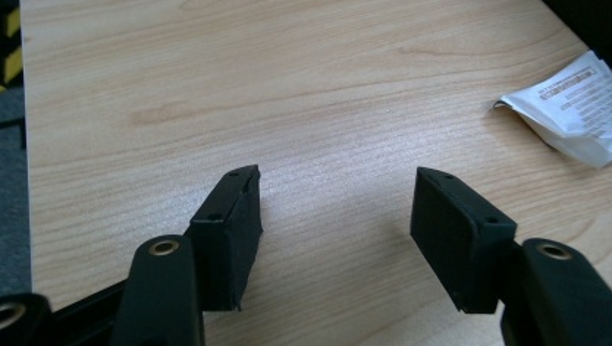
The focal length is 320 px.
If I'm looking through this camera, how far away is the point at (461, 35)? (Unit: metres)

0.153 m, roughly.

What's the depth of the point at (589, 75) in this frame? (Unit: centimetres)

Somewhere near 14.0 cm.

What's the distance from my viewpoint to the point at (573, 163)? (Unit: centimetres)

Approximately 12.9 cm.

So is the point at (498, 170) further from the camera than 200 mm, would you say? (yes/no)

no

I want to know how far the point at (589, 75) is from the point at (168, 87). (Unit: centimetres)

My estimate is 18.2 cm.

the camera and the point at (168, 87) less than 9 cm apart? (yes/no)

no

